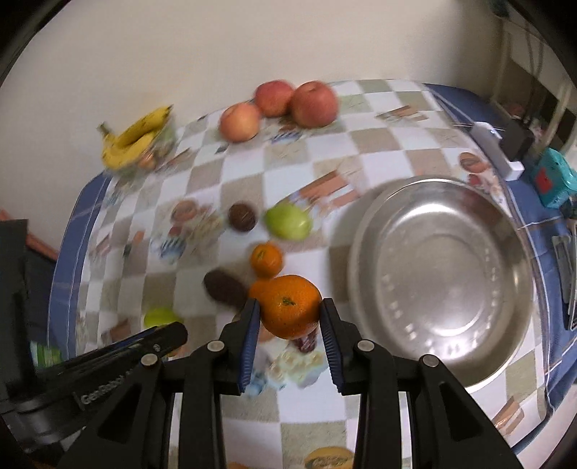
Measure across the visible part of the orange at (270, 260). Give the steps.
Real span ≈ 3.4 cm
Edges: (250, 260), (282, 260)
Span in pixels = 282 − 250 = 32 px
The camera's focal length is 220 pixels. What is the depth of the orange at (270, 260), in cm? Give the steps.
Depth = focal length × real span ÷ span in pixels = 220 × 3.4 ÷ 32 = 23.4 cm
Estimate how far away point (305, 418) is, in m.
0.17
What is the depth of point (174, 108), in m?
0.40
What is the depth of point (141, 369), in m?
0.06
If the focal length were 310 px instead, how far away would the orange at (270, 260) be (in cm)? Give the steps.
Depth = focal length × real span ÷ span in pixels = 310 × 3.4 ÷ 32 = 32.9 cm
